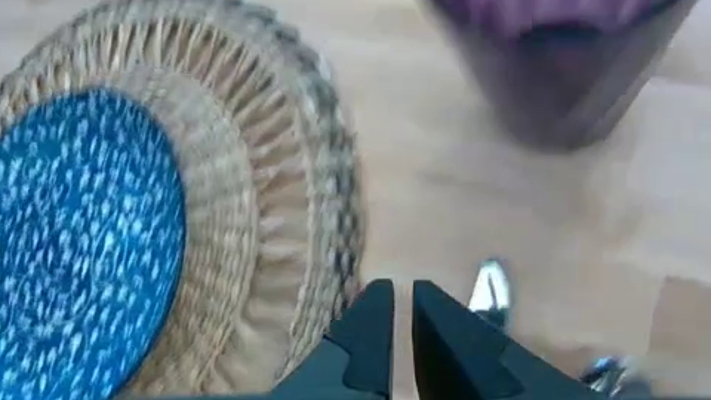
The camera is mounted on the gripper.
larger camera distance the surface at [256, 21] or the surface at [19, 108]: the surface at [19, 108]
which farther the surface at [356, 377] or the surface at [274, 227]: the surface at [274, 227]
distance from the surface at [234, 320] to the surface at [313, 294]: 5 cm
depth reading for the surface at [313, 294]: 25 cm
the surface at [234, 320] depth from viewpoint: 26 cm
distance from camera to the surface at [174, 190]: 28 cm
